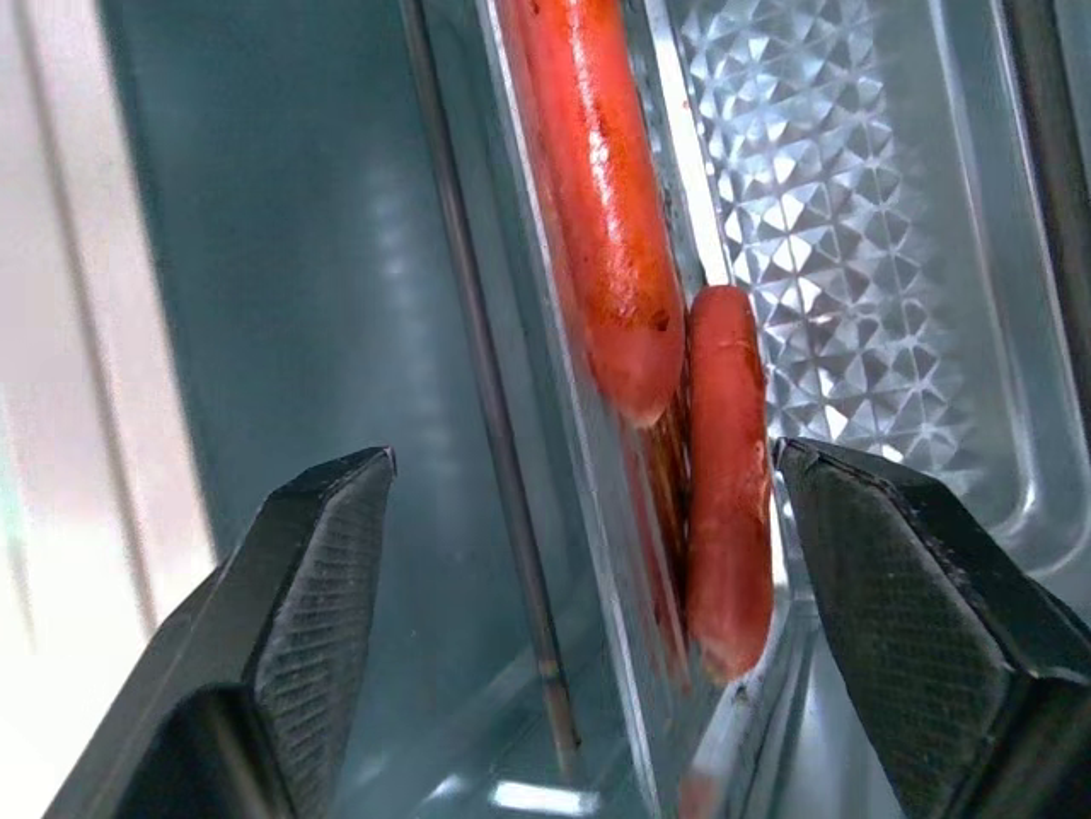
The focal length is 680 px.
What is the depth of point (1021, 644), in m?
0.057
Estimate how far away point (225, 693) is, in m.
0.057
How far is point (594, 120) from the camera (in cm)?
11.0
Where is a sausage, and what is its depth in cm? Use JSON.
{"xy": [728, 592], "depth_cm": 12.2}
